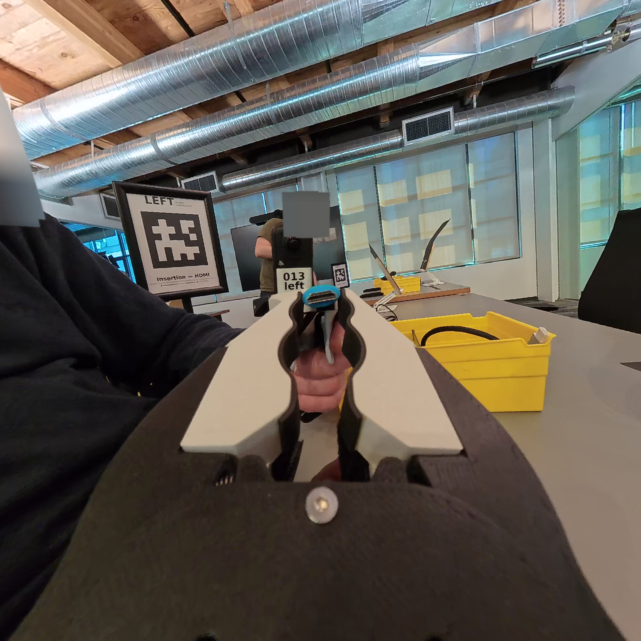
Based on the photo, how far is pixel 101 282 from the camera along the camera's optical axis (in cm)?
37.6

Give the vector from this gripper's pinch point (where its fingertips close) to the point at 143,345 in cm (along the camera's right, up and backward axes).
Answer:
(-26.9, -5.3, -25.5)

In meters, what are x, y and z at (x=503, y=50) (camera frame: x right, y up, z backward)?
(1.785, 2.632, -2.626)

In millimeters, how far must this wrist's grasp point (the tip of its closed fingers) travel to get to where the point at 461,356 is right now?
272

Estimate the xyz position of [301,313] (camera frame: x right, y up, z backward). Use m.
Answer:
(-0.009, 0.003, -0.130)

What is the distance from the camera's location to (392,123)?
4.17 meters

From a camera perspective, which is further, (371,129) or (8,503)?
(371,129)

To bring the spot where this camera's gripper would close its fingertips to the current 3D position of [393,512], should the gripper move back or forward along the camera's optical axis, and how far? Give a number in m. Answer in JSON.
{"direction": "back", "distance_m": 0.104}

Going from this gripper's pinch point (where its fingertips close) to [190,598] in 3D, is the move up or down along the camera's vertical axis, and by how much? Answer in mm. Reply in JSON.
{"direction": "down", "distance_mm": 55}

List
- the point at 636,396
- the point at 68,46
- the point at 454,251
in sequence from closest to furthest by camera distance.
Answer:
the point at 636,396
the point at 68,46
the point at 454,251

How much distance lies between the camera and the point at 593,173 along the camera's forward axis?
392.6 centimetres

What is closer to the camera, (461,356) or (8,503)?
(8,503)

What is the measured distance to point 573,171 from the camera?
3.90 m

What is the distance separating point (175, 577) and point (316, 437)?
345mm

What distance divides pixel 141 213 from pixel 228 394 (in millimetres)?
840

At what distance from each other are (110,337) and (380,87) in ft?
11.84

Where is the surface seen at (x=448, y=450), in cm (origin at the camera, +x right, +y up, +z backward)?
(3.0, -3.0, -6.3)

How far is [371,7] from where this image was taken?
205.2cm

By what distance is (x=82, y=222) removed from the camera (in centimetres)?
447.3

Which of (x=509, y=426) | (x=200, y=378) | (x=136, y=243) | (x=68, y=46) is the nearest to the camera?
(x=200, y=378)

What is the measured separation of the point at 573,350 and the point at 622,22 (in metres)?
4.37

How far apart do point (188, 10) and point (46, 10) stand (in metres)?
1.09

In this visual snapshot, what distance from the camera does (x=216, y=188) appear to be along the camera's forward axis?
464.1 cm

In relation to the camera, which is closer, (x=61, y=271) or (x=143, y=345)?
(x=61, y=271)

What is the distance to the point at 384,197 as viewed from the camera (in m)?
4.80

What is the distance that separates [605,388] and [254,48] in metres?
3.18

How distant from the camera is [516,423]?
329 mm
